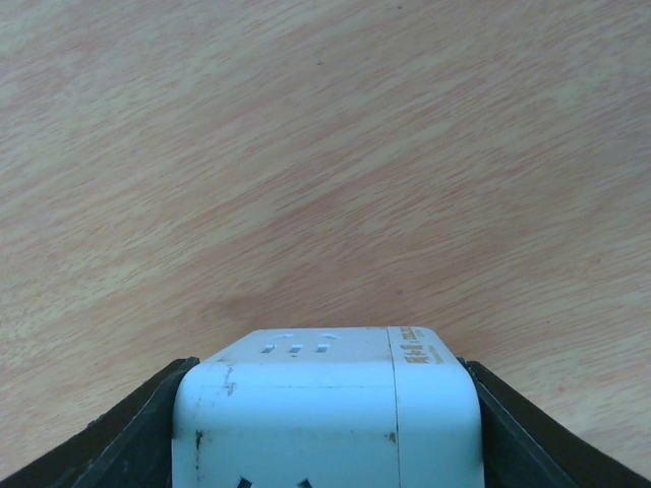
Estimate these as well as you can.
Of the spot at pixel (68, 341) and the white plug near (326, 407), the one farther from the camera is the spot at pixel (68, 341).
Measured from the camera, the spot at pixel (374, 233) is 12.7 centimetres away.
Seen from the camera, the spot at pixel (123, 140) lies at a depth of 14.4 centimetres.
